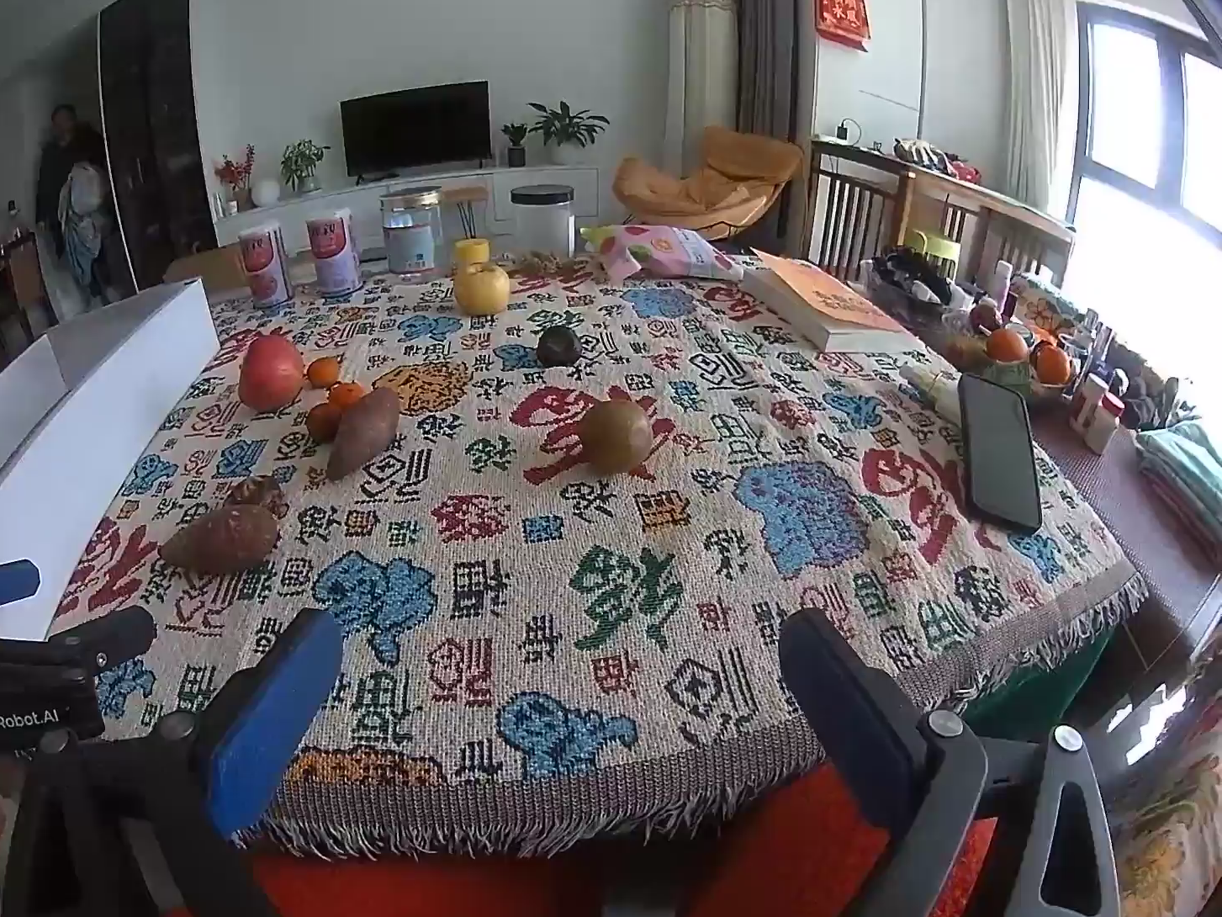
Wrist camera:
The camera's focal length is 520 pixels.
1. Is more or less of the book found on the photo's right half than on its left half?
more
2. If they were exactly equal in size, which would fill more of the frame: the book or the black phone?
the black phone
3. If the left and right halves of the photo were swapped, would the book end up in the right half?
no
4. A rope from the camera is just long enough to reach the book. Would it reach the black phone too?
yes
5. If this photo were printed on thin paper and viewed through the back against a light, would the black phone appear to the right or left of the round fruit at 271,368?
left
